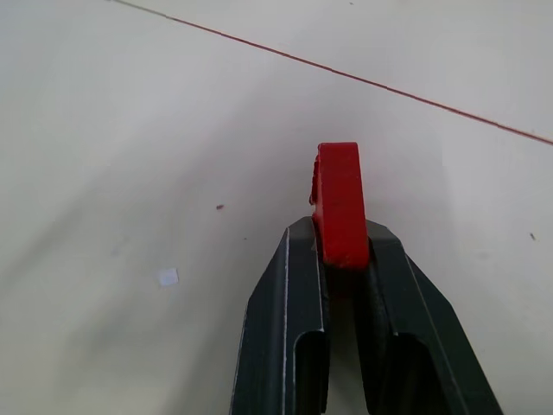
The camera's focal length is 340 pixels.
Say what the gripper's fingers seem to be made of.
Dark plastic or rubber

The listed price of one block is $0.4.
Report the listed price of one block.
The listed price of one block is $0.4.

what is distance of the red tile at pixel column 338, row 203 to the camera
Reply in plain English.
About 7.6 cm.

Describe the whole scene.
A dark two-fingered gripper holds a small red block over a pale, plain surface. A thin, mostly red line runs diagonally across the upper part of the surface, and a few small specks and a tiny pale square are scattered around.

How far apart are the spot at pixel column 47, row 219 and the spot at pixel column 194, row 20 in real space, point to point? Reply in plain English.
I'd say 11.5 cm.

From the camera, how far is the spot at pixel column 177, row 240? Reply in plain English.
It's roughly 10.7 cm from the lens.

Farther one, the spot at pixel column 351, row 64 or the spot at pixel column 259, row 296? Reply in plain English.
The spot at pixel column 351, row 64 lies farther out.

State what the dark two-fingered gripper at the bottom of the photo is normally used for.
It is normally used for grasping and holding objects so they can be moved.

